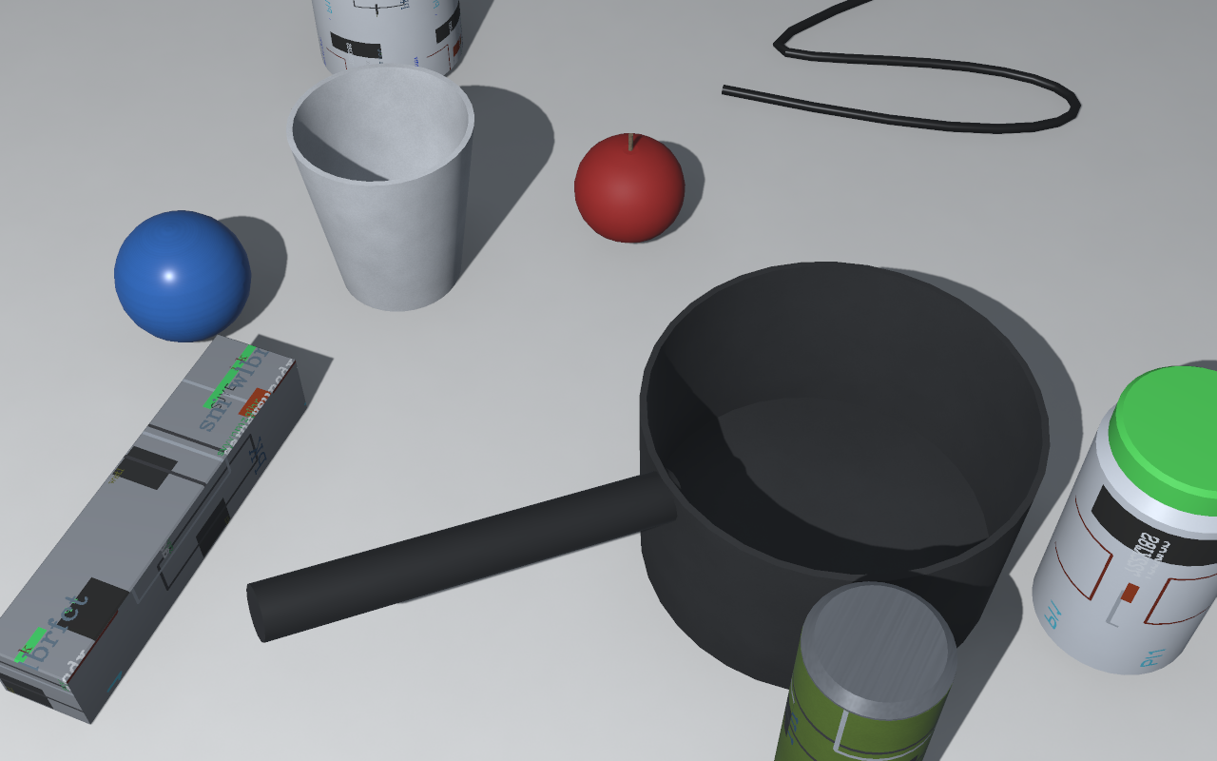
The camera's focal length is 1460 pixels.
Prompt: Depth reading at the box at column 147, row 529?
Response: 63.4 centimetres

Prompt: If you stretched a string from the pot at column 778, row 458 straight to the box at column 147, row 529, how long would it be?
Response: 29.2 centimetres

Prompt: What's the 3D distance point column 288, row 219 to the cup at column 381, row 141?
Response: 8.3 centimetres

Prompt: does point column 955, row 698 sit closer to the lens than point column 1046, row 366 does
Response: yes

